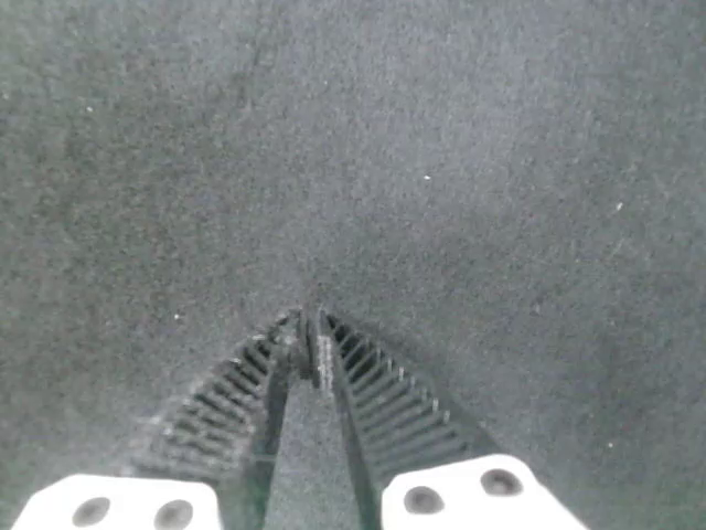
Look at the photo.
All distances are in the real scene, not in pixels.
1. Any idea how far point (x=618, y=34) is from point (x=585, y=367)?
Roughly 0.082 metres in a straight line.
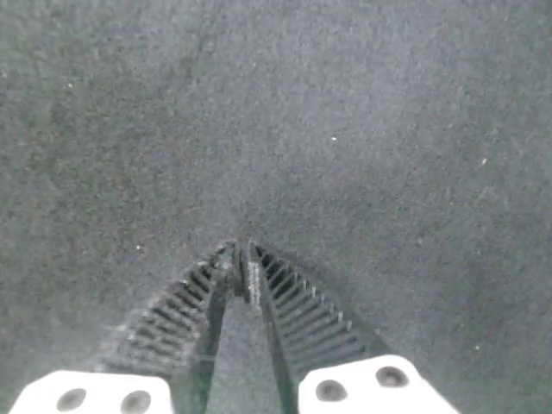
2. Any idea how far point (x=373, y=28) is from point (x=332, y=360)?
Roughly 0.092 metres in a straight line.
